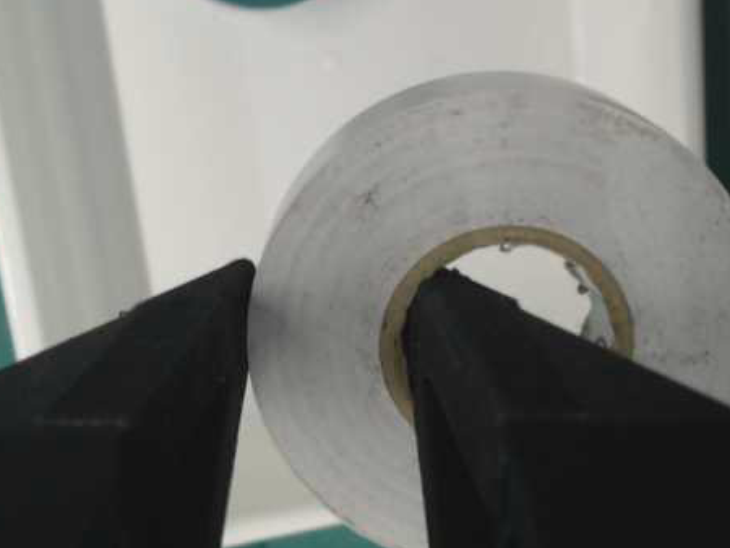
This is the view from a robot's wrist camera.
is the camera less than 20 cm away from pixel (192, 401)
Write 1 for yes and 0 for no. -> 1
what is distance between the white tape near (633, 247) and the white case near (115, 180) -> ~236 mm
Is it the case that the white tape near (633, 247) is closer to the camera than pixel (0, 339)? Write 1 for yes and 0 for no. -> 1
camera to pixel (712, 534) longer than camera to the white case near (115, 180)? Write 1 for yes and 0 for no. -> 0
